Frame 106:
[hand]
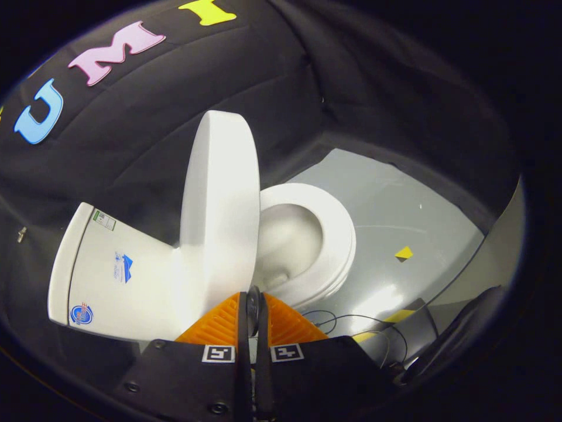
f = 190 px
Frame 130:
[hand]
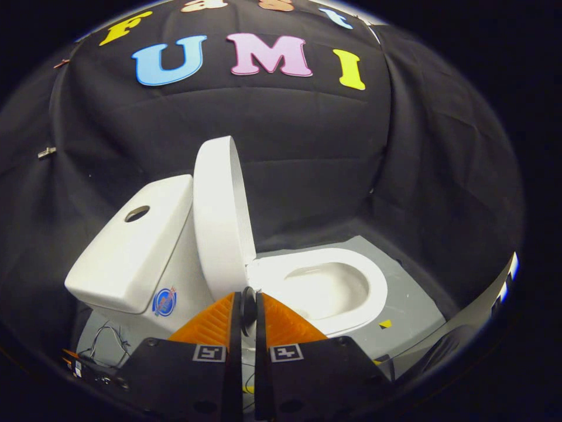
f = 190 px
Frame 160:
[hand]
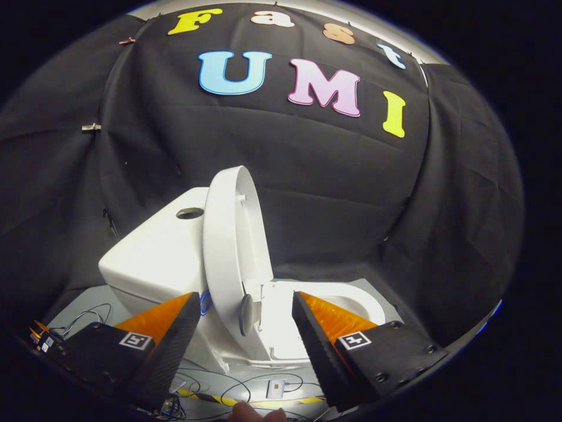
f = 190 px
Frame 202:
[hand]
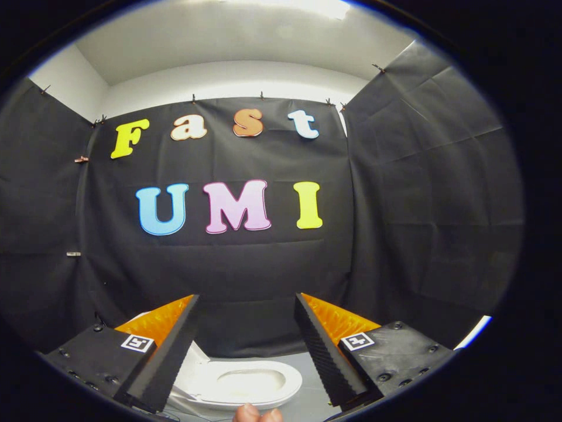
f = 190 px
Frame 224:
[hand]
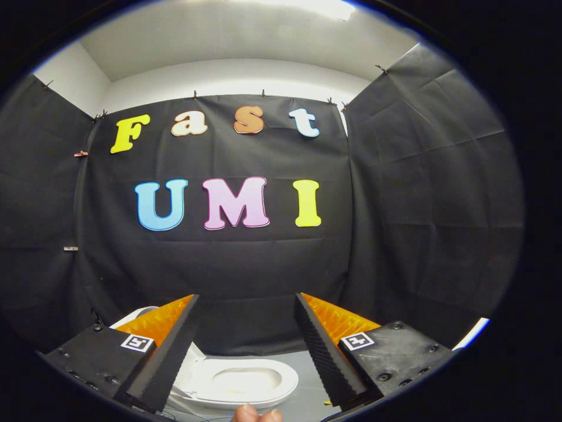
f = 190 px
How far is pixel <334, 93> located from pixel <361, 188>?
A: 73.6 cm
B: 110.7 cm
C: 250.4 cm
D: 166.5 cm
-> B
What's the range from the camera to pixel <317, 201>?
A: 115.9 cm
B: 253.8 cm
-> A
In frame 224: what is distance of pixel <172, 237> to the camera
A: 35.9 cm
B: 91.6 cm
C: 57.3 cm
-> B
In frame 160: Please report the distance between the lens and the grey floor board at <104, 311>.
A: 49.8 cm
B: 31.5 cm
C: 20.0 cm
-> A
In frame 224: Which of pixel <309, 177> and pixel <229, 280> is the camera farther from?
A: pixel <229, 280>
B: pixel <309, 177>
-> B
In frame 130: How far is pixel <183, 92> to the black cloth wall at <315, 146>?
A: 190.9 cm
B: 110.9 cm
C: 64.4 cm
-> C
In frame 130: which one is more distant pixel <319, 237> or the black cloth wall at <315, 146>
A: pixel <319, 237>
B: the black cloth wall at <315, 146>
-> A
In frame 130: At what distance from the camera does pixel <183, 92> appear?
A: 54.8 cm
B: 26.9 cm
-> A
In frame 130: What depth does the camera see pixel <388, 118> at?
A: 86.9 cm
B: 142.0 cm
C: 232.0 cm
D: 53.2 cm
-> A
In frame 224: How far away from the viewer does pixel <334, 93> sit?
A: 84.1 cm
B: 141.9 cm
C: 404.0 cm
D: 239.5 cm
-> B
